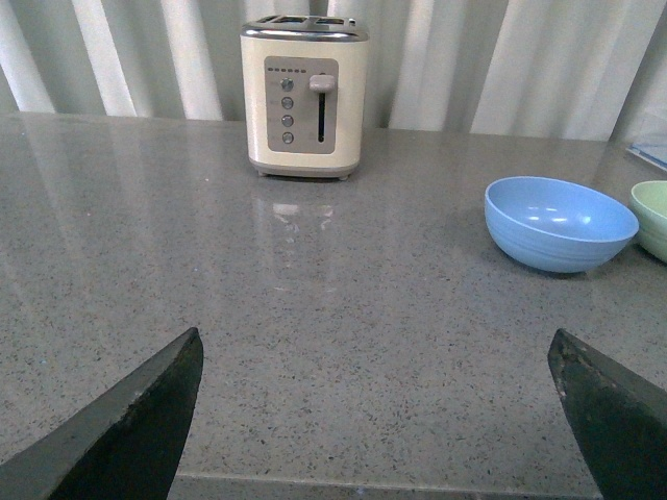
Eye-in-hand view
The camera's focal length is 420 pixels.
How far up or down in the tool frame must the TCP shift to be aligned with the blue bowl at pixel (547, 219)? 0.116m down.
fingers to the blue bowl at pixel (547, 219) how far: 0.407m.
